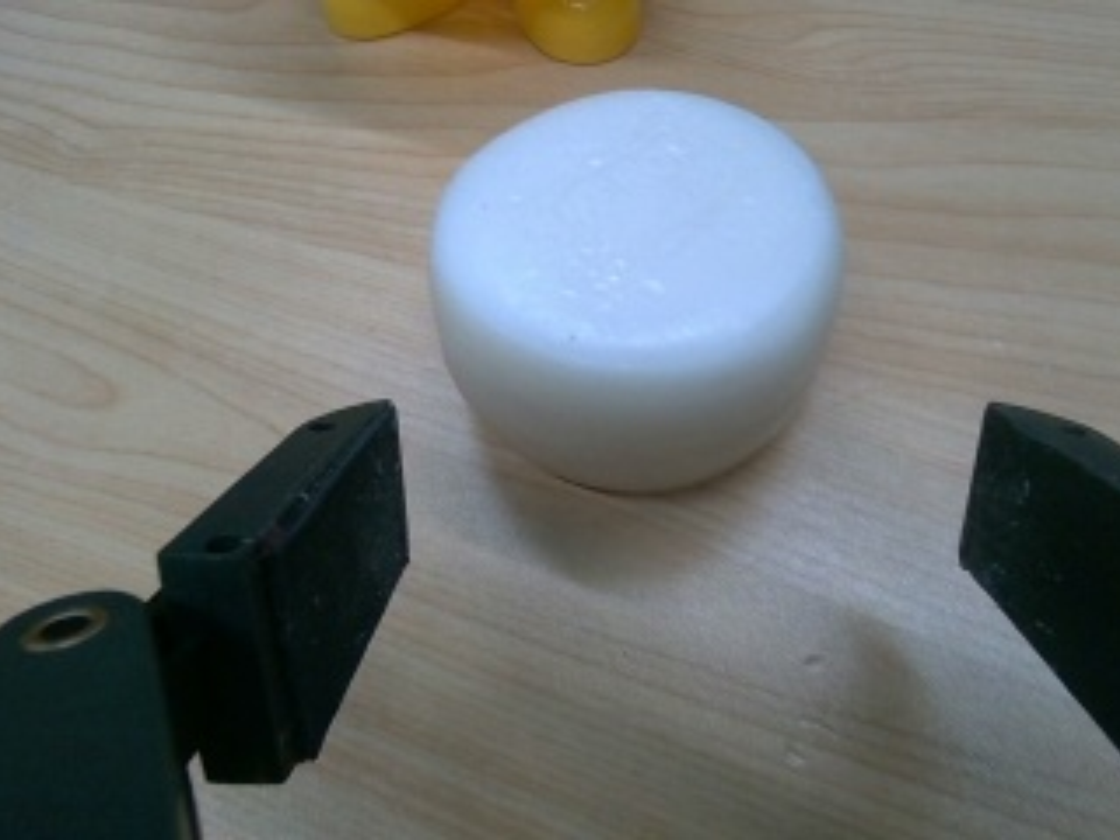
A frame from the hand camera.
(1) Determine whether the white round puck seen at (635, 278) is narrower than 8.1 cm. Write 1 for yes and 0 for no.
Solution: 1
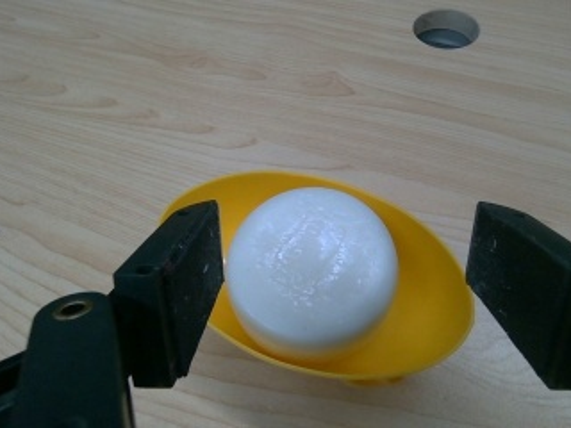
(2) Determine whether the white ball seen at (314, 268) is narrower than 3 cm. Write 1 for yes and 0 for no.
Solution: 0
